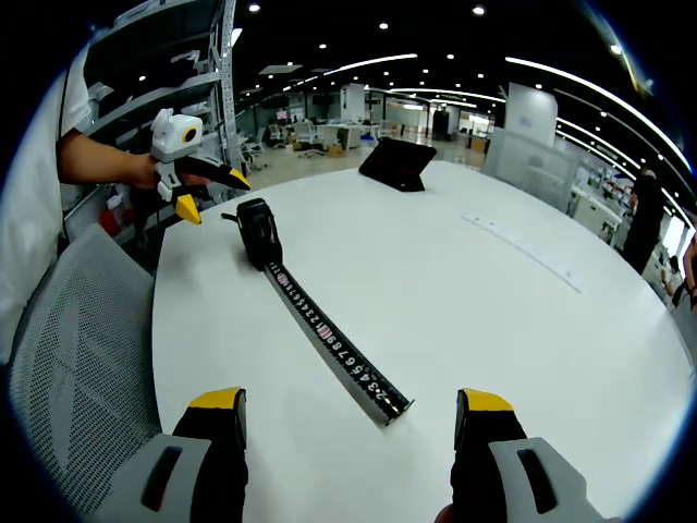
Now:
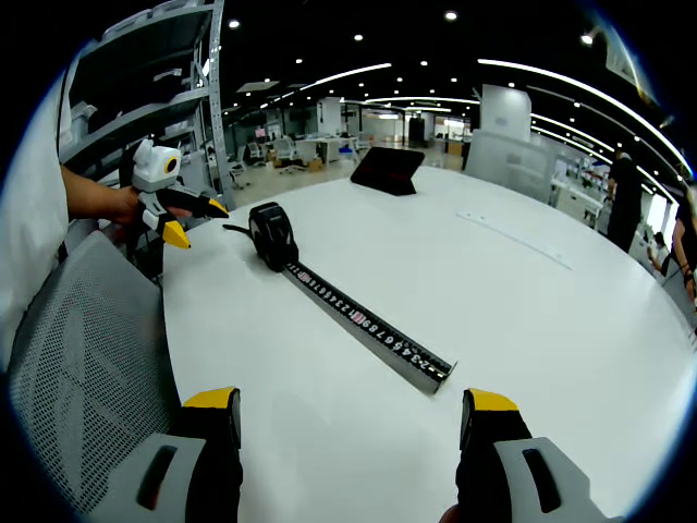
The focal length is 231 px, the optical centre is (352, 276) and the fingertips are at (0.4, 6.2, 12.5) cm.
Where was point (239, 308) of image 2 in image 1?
[218, 306]
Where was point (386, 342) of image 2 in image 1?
[346, 364]
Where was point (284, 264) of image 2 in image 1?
[266, 263]
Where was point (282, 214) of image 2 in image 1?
[266, 212]
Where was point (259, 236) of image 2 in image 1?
[243, 234]
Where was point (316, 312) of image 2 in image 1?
[289, 318]
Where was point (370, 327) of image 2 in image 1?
[334, 344]
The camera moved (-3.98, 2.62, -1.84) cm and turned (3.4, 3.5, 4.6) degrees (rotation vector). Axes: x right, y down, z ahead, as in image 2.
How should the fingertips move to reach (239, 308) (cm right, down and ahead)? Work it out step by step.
In image 1: (218, 306)
Lens distortion: too large to triangulate
Depth by eye ≈ 25.5 cm
Right of the camera ≈ -13.8 cm
Down from the camera ≈ 3.9 cm
Offset = (right, down, depth) - fingertips = (-13.8, 3.9, 25.5) - (0.4, 6.2, 12.5) = (-14.2, -2.3, 13.0) cm
Is that point where the fingertips would close? no
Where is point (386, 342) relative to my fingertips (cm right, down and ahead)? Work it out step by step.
In image 1: (346, 364)
Lens distortion: small
Corrected for the turn = (346, 364) rotated by (-3.4, -3.5, -4.6) degrees = (339, 381)
Parallax in x = 339 - 386 = -47 px
Pixels from centre = 339 - 352 = -13 px
Depth = (focal length · move right - pixels from centre · move ahead) / parallax = (231 · (-3.98) - (-13) · (-1.84)) / (-47) = (-919.38 - 23.92) / (-47) = -943.3 / (-47) = 20.1 cm
Right of the camera ≈ 3.1 cm
Down from the camera ≈ 6.0 cm
Offset = (right, down, depth) - fingertips = (3.1, 6.0, 20.1) - (0.4, 6.2, 12.5) = (2.7, -0.2, 7.6) cm
Is that point where the fingertips would close? no
